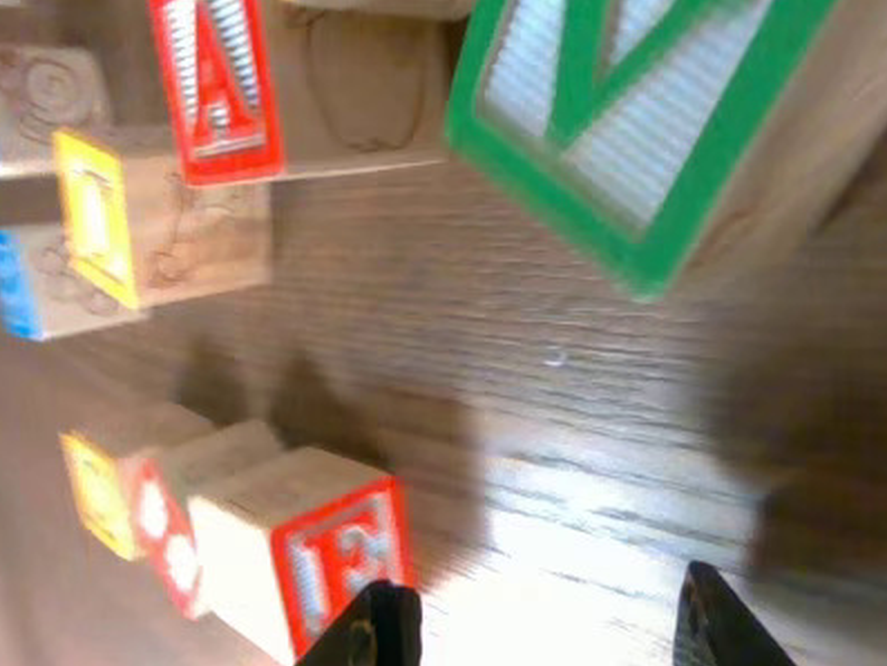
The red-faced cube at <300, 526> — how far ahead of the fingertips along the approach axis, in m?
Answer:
0.036 meters.
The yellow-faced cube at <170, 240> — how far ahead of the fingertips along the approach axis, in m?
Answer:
0.068 meters.
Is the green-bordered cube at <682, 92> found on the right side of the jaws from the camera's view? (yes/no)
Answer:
Yes.
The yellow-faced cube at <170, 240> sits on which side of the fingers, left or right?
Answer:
Left.
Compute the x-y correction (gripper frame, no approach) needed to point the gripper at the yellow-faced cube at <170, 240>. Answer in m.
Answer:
Left by 0.069 meters, then up by 0.031 meters.
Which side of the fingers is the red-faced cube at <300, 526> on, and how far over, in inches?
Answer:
Left by 1.6 inches.
